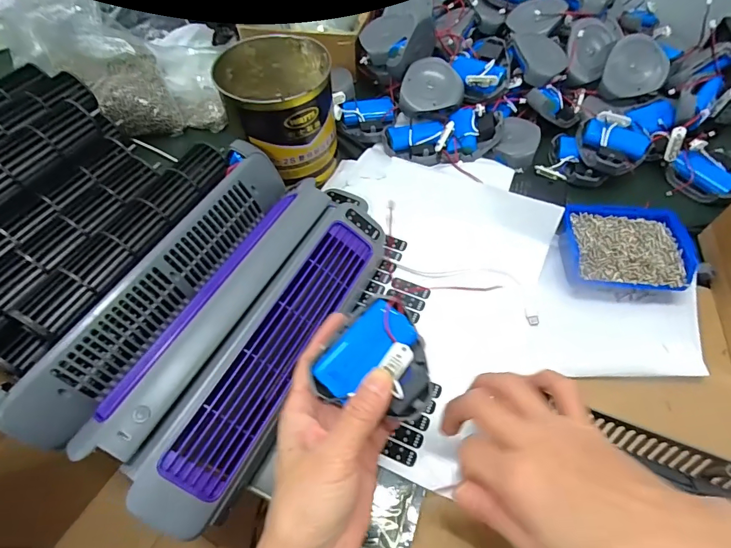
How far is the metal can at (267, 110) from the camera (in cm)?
46.9
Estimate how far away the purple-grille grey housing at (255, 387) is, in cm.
35.6
